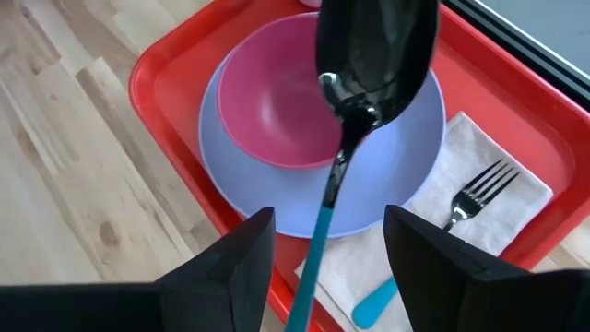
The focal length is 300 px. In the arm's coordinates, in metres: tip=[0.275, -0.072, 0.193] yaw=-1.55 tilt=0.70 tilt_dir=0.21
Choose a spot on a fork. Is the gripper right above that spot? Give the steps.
Fork: at (475, 192)
Where the gripper would land: (343, 249)
Offset right in the picture ≈ 0.131 m
Offset up in the picture ≈ 0.053 m
Picture right, in the arm's axes = (cos(yaw), sin(yaw)) = (cos(-1.55), sin(-1.55)) = (0.021, -1.000)
Picture up, in the arm's axes = (-sin(yaw), cos(yaw)) = (1.000, 0.021)
Move = offset right * picture right + offset up * picture up = 0.131 * (0.021, -1.000) + 0.053 * (1.000, 0.021) = (0.056, -0.130) m
Target = tip + move = (0.275, -0.072) + (0.056, -0.130) = (0.331, -0.202) m
Distance to move = sqrt(0.056^2 + (-0.130)^2) = 0.142 m
Lined up (within 0.02 m)? 0.142 >= 0.02, so no
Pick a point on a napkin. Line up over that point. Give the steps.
Napkin: at (419, 204)
Where the gripper would land: (343, 249)
Offset right in the picture ≈ 0.078 m
Offset up in the picture ≈ 0.043 m
Picture right, in the arm's axes = (cos(yaw), sin(yaw)) = (cos(-1.55), sin(-1.55)) = (0.021, -1.000)
Picture up, in the arm's axes = (-sin(yaw), cos(yaw)) = (1.000, 0.021)
Move = offset right * picture right + offset up * picture up = 0.078 * (0.021, -1.000) + 0.043 * (1.000, 0.021) = (0.045, -0.077) m
Target = tip + move = (0.275, -0.072) + (0.045, -0.077) = (0.320, -0.149) m
Distance to move = sqrt(0.045^2 + (-0.077)^2) = 0.089 m
Lined up already (within 0.02 m)? 0.089 >= 0.02, so no
